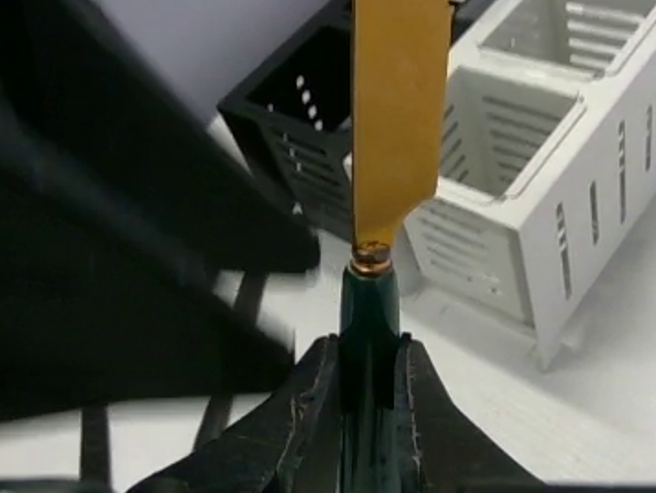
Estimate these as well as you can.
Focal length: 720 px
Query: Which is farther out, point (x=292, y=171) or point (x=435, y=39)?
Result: point (x=292, y=171)
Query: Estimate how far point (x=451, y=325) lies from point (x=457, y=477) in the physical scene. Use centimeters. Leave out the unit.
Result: 37.5
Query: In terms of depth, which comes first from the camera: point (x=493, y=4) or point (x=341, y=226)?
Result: point (x=493, y=4)
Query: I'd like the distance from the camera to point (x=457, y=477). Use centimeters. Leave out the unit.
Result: 7.7
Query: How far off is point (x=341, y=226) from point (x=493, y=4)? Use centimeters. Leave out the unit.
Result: 17.1
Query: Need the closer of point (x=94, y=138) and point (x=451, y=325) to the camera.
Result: point (x=94, y=138)
